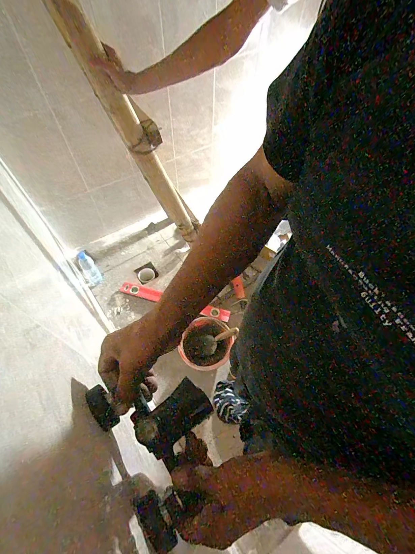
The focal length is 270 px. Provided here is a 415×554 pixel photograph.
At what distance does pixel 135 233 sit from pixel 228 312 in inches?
54.54

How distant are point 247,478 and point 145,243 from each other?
1.387 meters

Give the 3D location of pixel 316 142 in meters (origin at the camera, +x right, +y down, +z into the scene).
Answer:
(0.115, -0.141, 0.284)

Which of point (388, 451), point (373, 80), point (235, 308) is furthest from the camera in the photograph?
point (235, 308)

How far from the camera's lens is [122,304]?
1.381m

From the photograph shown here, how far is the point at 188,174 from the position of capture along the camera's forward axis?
163.1cm

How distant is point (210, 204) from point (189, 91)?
723 millimetres

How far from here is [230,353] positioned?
40.3 centimetres

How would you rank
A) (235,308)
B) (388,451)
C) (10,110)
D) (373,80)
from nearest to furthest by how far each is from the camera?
1. (373,80)
2. (388,451)
3. (235,308)
4. (10,110)

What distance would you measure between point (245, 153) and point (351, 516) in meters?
1.820

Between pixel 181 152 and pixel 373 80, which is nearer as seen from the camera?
pixel 373 80

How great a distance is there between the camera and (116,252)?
1.511 m

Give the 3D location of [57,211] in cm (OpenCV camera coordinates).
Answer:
(-73.8, -32.2, 133.1)

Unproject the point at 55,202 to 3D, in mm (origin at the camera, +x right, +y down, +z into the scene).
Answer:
(-728, -358, 1292)

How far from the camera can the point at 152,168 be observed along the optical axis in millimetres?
907

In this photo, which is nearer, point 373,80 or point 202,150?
point 373,80

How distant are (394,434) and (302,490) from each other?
0.377 ft

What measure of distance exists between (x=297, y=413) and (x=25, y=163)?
1303 millimetres

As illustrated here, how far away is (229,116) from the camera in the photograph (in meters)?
1.450

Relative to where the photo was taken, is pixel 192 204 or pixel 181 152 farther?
pixel 192 204

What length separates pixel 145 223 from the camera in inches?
66.13

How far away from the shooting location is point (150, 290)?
4.607 ft

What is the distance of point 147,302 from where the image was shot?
138.9 cm
